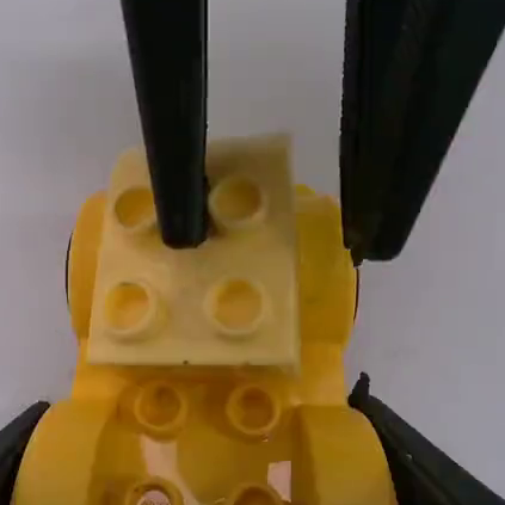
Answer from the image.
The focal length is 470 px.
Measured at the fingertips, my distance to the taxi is 1.7 cm.
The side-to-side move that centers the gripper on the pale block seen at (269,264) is 1.0 cm right.
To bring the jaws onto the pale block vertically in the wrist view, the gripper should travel 3.9 cm up.
